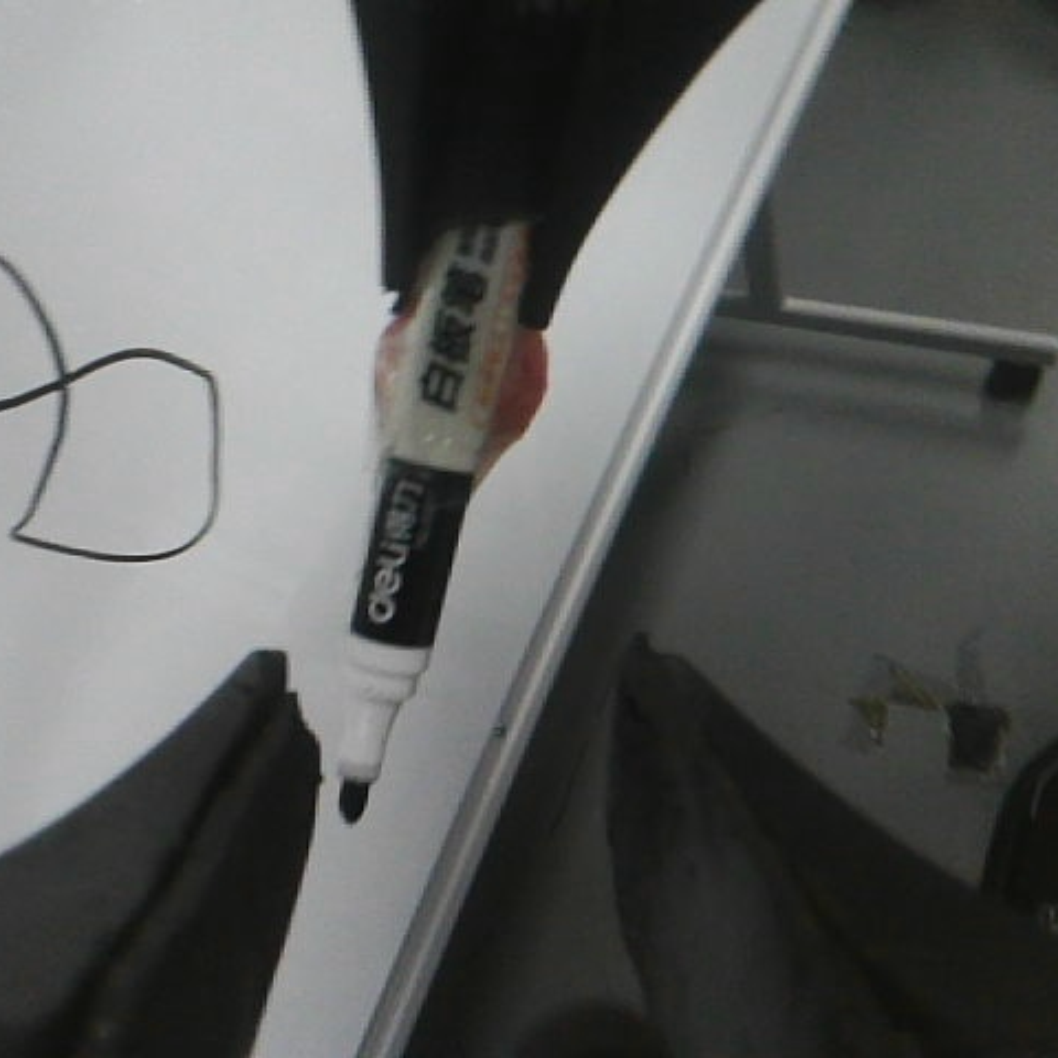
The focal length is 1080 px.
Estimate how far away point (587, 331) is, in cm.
46.3
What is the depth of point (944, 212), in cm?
138.4
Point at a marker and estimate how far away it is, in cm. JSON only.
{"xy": [457, 340], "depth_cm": 16.0}
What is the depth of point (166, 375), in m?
0.36
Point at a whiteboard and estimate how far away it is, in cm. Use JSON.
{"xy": [159, 159], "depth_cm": 36.1}
